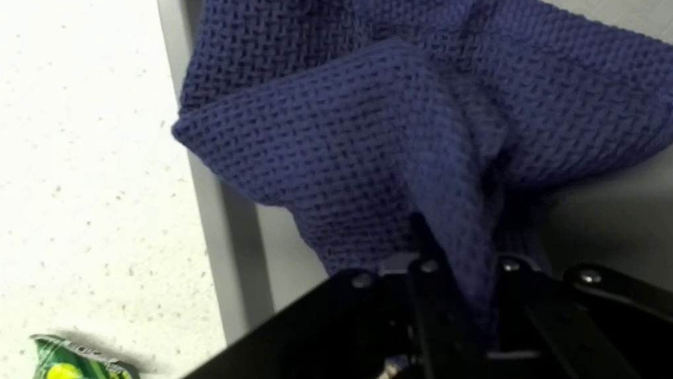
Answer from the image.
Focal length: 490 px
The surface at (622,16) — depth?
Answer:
17.9 centimeters
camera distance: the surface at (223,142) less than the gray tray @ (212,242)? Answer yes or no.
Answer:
yes
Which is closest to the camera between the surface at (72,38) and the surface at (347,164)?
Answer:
the surface at (347,164)
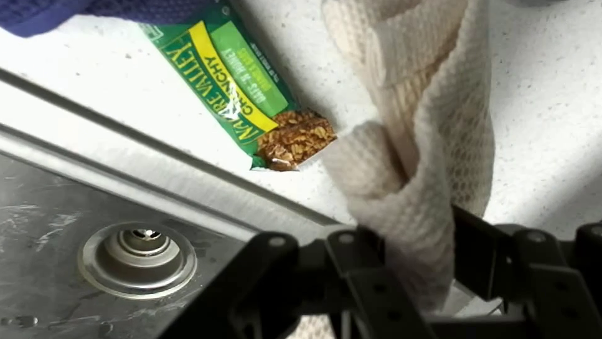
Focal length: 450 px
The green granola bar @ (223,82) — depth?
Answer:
22.8 centimeters
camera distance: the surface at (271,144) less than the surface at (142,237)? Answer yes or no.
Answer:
yes
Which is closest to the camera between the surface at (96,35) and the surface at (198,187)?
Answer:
the surface at (96,35)
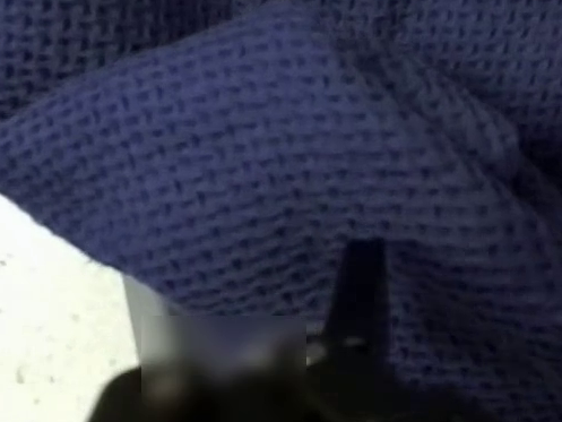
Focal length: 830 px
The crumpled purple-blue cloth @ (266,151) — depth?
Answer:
16.8 centimeters
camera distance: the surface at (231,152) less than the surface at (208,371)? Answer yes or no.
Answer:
no
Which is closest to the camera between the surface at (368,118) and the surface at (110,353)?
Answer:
the surface at (368,118)
